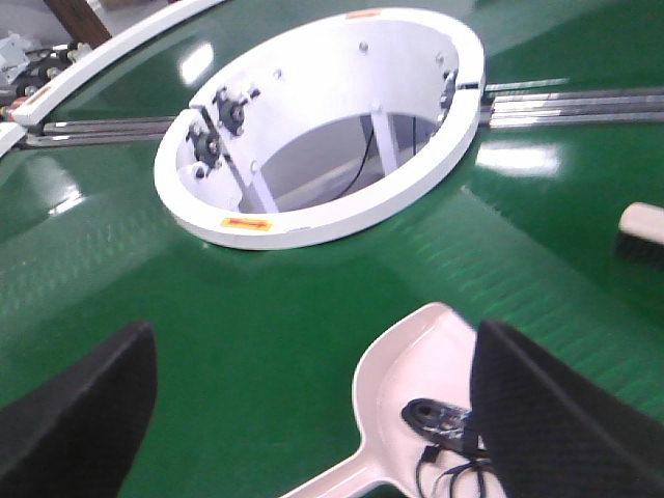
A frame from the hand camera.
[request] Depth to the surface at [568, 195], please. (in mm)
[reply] 645 millimeters
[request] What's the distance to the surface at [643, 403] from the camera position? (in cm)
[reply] 45.3 centimeters
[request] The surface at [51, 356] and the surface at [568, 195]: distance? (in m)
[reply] 0.706 meters
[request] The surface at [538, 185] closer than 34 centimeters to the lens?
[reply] no
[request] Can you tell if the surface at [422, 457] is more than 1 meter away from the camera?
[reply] no
